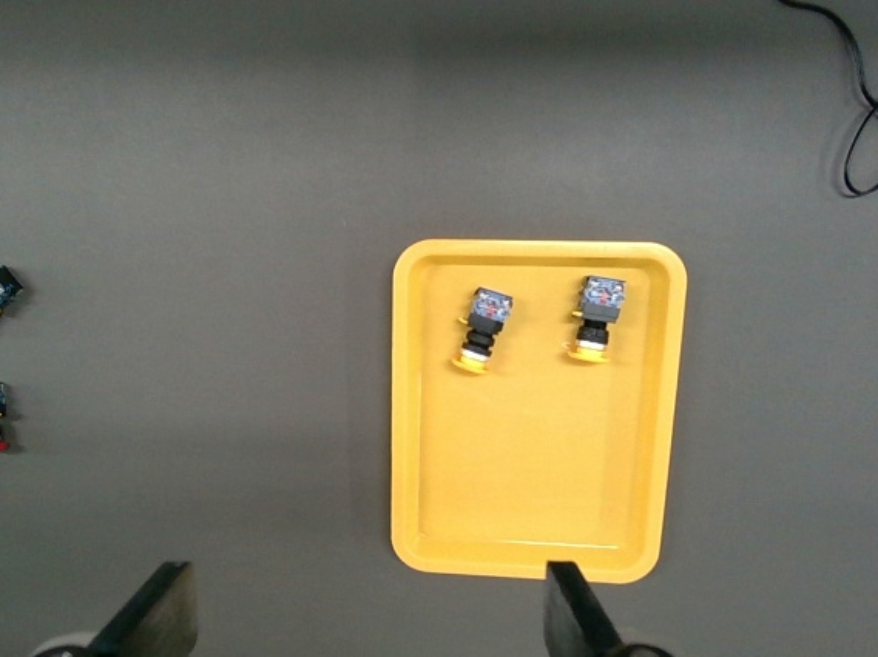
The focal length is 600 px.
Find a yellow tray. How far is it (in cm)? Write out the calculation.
Location: (533, 461)
Edge pixels: (532, 577), (541, 242)
Size in the image = √((541 − 532)² + (577 − 242)²) = 335 px
Actual size ≈ 33.6 cm
Depth = focal length × actual size / size in the image = 600 × 33.6 / 335 = 60.2 cm
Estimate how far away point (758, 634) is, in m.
0.62
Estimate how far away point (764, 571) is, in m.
0.60
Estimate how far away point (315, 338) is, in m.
0.61
